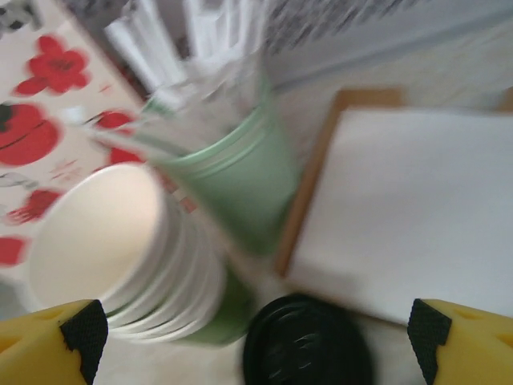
Query: To move the cream cups closer to the middle of the picture, which way would it have to go, left or right?
Result: right
Query: To approach the cream cups from its side facing toward the gripper, should you come in from the left or right, in the camera's view?
Result: right
